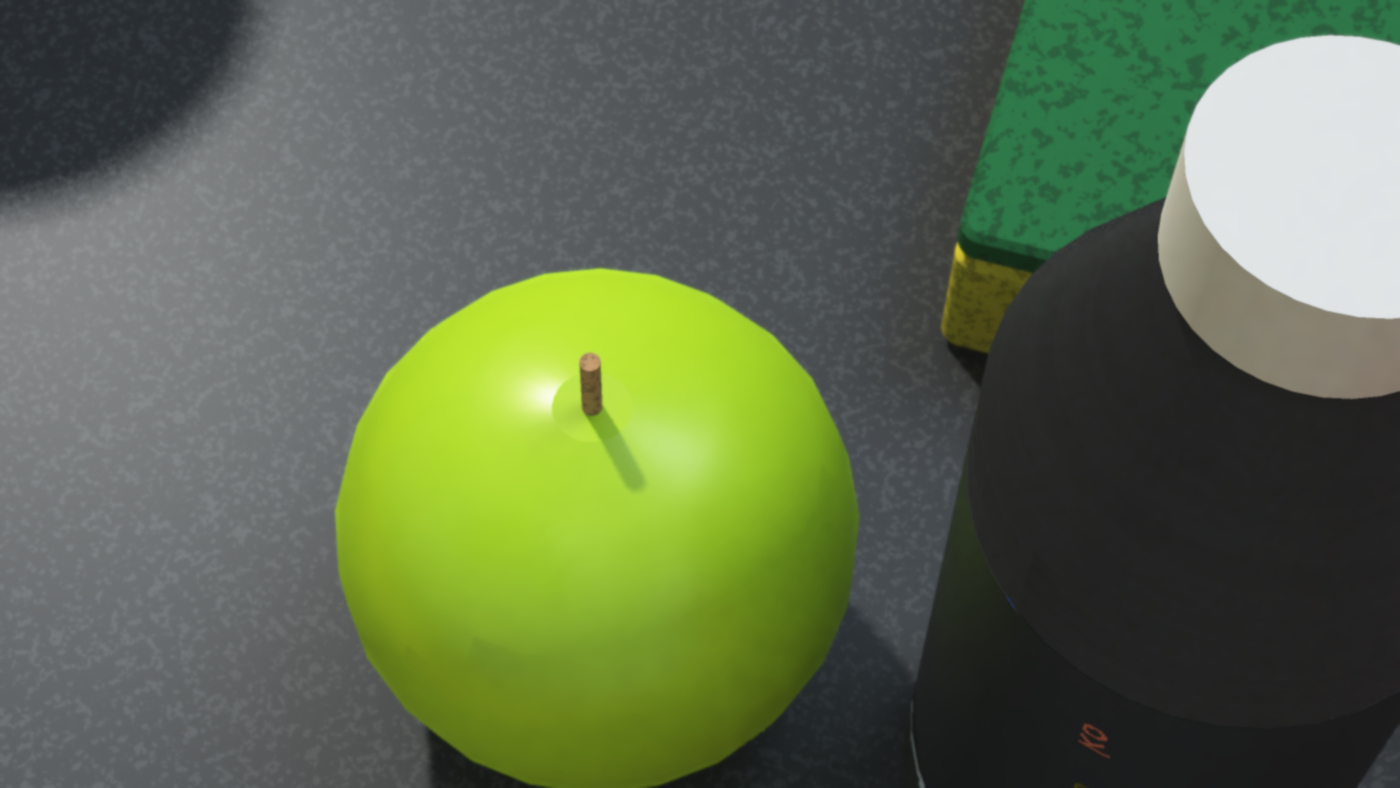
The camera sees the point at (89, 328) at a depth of 36.2cm.
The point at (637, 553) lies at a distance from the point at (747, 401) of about 2.5cm.
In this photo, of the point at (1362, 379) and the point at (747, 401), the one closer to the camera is the point at (1362, 379).
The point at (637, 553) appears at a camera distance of 27.9cm.
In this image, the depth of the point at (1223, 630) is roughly 22.8cm.
